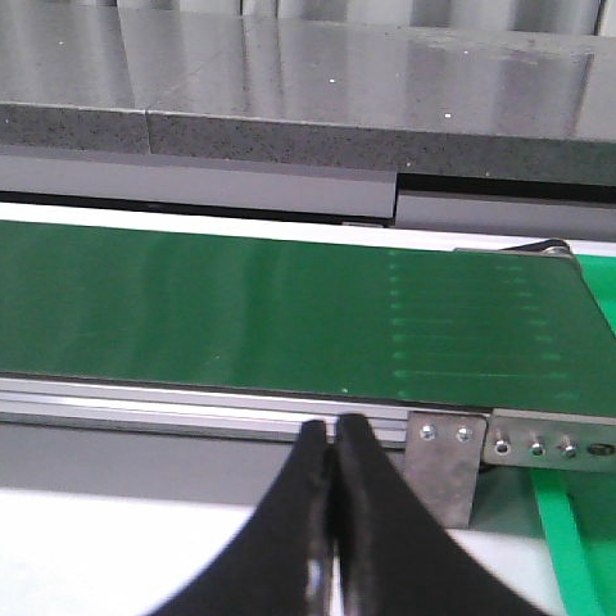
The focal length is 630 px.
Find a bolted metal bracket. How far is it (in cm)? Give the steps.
Pixel: (443, 443)
Opposite edges: (405, 465), (477, 472)
Size in the image = √((477 - 405)² + (472 - 465)²) = 72 px
True size ≈ 3.2 cm
Distance = focal length × true size / size in the image = 630 × 3.2 / 72 = 28.0 cm
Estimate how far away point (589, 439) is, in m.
0.268
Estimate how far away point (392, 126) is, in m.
0.537
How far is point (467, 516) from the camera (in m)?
0.298
